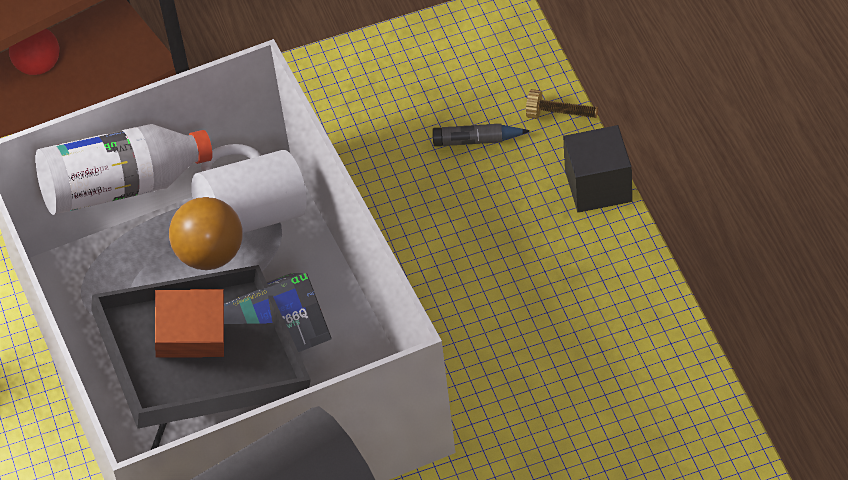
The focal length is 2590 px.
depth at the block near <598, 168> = 248cm
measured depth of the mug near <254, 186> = 240cm
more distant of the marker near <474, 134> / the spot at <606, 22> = The spot at <606, 22>
